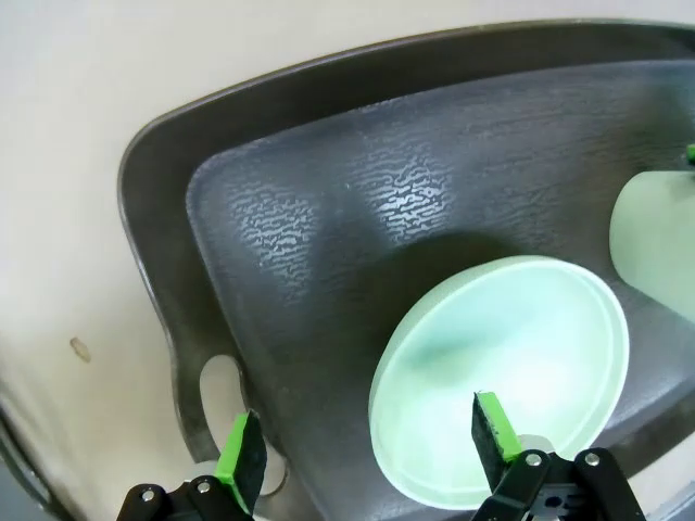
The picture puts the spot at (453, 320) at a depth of 6.2 inches.
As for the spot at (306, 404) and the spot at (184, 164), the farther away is the spot at (306, 404).
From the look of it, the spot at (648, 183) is 6.1 inches from the camera.
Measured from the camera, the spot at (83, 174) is 5.5 inches away.
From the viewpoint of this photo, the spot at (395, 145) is 6.2 inches away.
